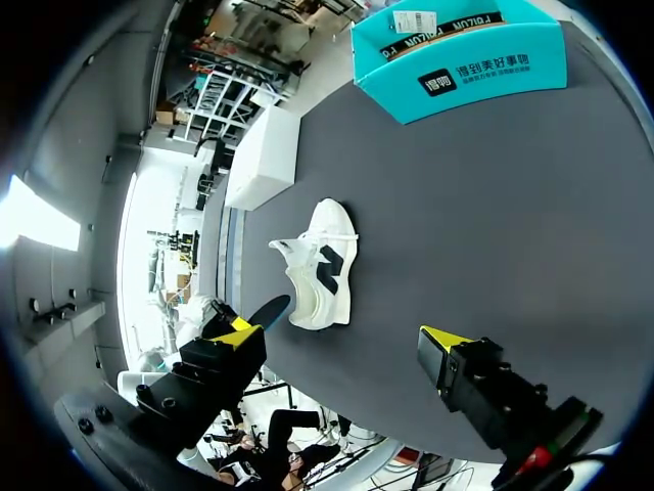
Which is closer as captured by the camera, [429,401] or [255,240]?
[429,401]

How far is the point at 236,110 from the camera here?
129.03 inches

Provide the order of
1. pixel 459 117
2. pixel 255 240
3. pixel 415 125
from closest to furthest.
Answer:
pixel 459 117 < pixel 415 125 < pixel 255 240

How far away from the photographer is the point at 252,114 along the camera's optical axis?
353.7 cm

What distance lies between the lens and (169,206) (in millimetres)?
3457

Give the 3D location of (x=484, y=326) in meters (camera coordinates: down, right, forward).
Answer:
(0.116, 0.219, 0.263)

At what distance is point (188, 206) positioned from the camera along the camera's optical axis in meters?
3.704

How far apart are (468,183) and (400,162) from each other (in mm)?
152

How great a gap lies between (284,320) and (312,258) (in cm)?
34.4

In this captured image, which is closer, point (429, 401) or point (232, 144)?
point (429, 401)

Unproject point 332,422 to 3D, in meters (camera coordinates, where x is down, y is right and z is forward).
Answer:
(1.506, -0.086, 1.446)

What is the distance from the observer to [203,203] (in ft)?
10.795

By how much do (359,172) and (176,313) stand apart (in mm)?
1866

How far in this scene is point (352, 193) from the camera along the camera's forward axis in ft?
1.604

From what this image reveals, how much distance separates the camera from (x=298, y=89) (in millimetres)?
2602

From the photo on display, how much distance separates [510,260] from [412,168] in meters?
0.246

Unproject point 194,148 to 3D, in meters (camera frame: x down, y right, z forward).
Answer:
(-2.413, -3.469, 3.734)

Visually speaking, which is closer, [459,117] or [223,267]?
[459,117]

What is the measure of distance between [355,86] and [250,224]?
733 mm

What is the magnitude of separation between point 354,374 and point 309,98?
3024 mm

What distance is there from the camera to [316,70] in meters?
2.338

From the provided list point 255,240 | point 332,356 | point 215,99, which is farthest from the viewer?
point 215,99

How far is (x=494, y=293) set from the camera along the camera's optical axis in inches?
10.26
